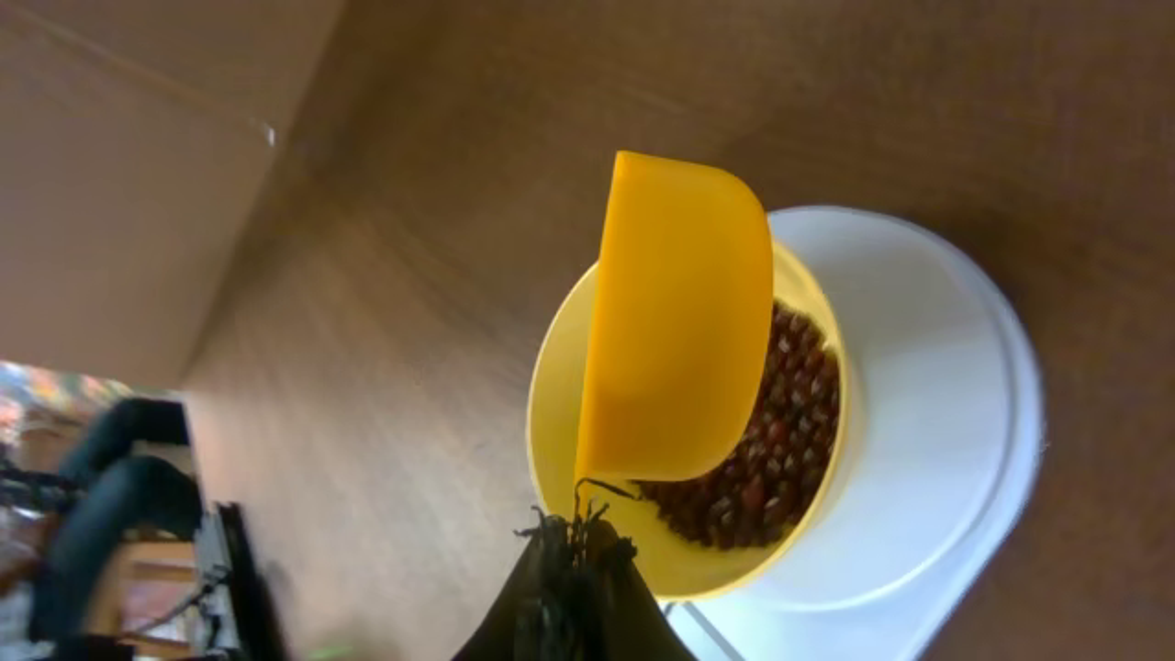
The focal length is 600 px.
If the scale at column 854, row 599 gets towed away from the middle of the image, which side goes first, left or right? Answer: Right
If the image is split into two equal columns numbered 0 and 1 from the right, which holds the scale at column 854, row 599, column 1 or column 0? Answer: Column 0
